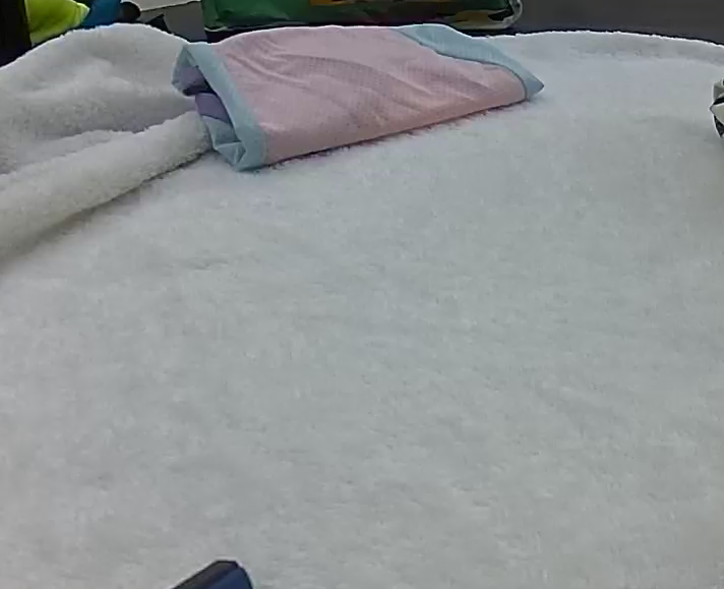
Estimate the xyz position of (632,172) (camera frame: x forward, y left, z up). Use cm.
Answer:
(32.4, -12.0, 5.7)

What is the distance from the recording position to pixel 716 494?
0.159 meters

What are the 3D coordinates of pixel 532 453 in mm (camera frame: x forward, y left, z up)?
(178, -41, -39)

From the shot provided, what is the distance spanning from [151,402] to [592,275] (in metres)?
0.149

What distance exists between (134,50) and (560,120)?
26.1cm

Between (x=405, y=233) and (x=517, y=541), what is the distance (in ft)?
0.502

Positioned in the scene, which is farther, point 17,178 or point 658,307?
point 17,178

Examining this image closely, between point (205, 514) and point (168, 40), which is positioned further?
point (168, 40)

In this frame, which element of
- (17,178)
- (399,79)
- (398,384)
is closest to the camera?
(398,384)

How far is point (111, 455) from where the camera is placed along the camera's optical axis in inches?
7.63

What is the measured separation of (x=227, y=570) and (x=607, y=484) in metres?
0.090

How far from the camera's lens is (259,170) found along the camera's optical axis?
35.7 cm

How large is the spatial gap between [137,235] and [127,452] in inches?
5.36

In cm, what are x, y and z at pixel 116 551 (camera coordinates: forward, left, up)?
(16.4, 6.0, -5.8)

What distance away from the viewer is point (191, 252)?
290mm

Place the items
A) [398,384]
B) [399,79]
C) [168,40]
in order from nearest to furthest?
[398,384], [399,79], [168,40]

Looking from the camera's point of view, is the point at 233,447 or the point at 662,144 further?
the point at 662,144

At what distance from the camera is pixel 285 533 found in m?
0.165

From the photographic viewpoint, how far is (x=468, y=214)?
29.7 cm

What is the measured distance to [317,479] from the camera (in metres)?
0.179

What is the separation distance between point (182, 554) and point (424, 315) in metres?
0.109

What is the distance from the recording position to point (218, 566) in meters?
0.138

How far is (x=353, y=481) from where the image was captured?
17.7cm
